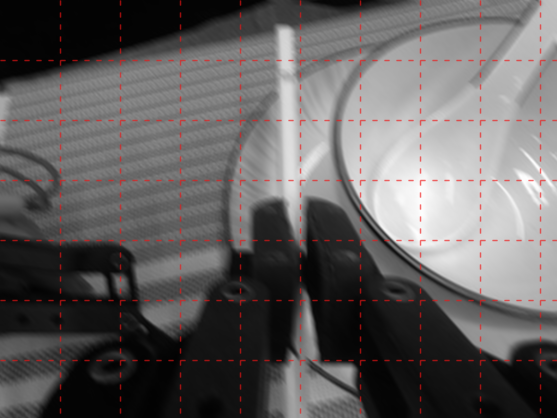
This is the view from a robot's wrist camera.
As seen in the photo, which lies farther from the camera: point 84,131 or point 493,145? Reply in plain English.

I think point 84,131.

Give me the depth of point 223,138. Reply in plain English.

Estimated at 22.5cm.

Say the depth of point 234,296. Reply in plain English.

Roughly 6.9cm.

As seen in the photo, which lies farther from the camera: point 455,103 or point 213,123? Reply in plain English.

Point 213,123 is the more distant one.

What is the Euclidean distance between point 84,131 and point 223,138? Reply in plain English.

Just about 9.3cm.

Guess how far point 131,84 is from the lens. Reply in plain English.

It's about 25.3cm away.

